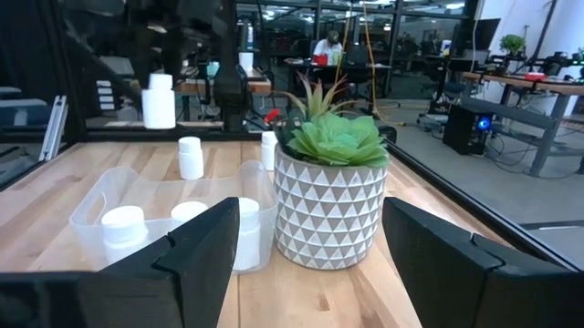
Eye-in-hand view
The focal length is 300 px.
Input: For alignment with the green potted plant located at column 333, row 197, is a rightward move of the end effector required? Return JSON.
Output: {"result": true}
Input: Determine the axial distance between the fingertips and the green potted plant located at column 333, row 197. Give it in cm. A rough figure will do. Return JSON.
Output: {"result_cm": 17}
